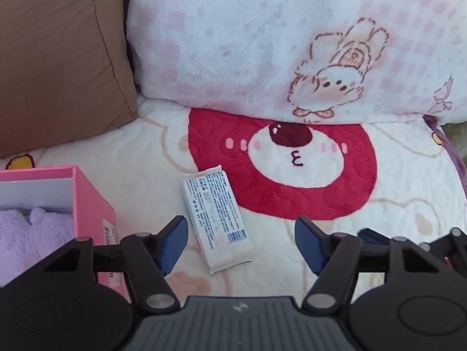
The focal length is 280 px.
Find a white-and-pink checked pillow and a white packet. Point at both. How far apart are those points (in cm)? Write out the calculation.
White-and-pink checked pillow: at (310, 22), depth ≈ 20.3 cm
White packet: at (216, 217), depth ≈ 22.7 cm
Difference across the image ≈ 18.0 cm
Depth difference = 22.7 − 20.3 = 2.4 cm
Distance = √(difference across the image² + depth difference²) = √(18.0² + 2.4²) = 18.2 cm
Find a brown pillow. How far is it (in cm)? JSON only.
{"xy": [27, 41], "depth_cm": 13.5}
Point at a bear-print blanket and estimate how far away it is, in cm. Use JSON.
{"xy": [402, 188], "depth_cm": 30.1}
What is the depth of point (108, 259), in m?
0.088
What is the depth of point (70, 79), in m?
0.180
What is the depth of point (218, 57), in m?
0.220
